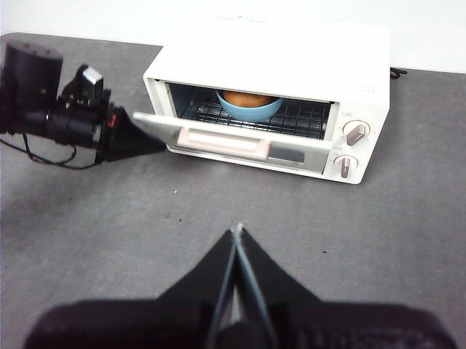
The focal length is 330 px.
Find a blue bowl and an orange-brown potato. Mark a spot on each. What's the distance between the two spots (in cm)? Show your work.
Blue bowl: at (253, 114), depth: about 52.6 cm
Orange-brown potato: at (238, 98), depth: about 51.5 cm
Offset in the image plane: about 3.3 cm
Depth offset = 52.6 - 51.5 = 1.1 cm
Straight-line distance = sqrt(offset in the image plane^2 + depth offset^2) = sqrt(3.3^2 + 1.1^2) = 3.5 cm
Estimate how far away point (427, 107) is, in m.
0.72
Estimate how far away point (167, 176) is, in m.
0.63
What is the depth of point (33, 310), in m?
0.48
